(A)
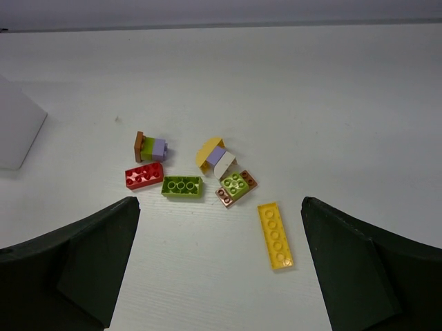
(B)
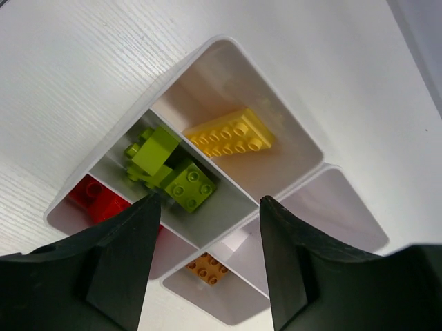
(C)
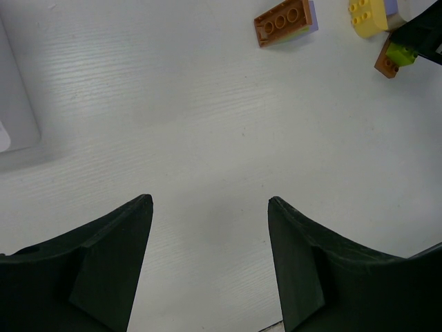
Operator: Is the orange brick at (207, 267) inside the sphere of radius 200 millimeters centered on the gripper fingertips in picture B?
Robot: yes
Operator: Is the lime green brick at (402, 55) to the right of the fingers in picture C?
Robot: yes
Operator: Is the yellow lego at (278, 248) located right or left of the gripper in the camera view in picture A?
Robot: right
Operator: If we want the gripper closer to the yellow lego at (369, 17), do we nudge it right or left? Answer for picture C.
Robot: right
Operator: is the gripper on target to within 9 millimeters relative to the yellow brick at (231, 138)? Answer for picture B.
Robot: no
